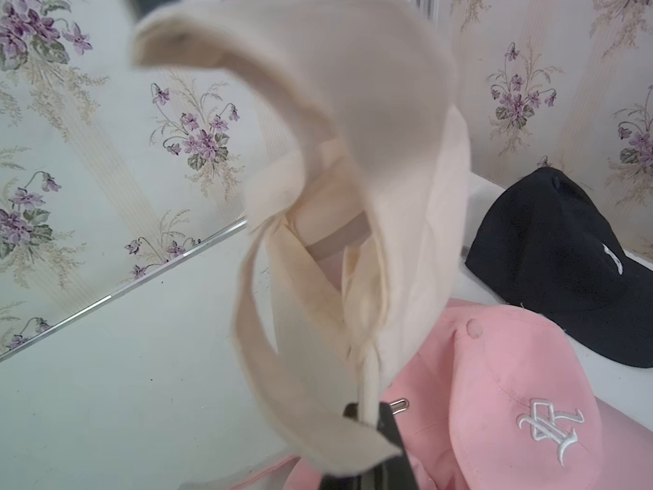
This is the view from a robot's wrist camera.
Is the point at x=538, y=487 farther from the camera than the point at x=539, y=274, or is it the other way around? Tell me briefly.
The point at x=539, y=274 sits farther back.

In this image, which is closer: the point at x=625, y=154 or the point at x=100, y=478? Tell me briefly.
The point at x=100, y=478 sits closer.

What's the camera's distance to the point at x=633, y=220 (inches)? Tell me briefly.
The depth is 17.5 inches.

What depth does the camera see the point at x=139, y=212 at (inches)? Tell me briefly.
About 19.5 inches.

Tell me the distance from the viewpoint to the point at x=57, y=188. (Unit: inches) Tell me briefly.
About 16.9 inches.

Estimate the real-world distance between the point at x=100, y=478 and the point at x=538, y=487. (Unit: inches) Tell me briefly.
About 15.1 inches, straight-line.

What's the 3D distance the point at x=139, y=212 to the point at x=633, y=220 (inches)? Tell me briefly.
roughly 29.8 inches

